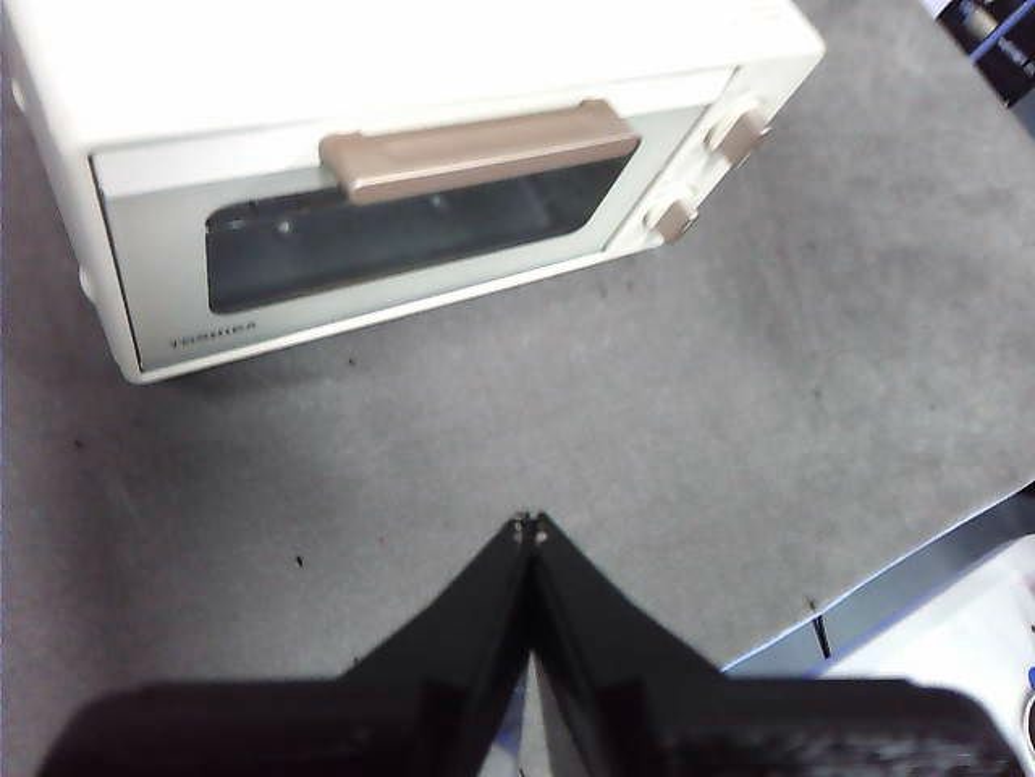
Question: Can you estimate how wide the beige handle actually is? Answer in a sentence.
Answer: A grasp on the beige handle requires a jaw opening of about 25 millimeters.

Question: Estimate the camera's range to the beige handle. Answer in a sentence.
Answer: Measured from the camera, the beige handle is 266 millimeters away.

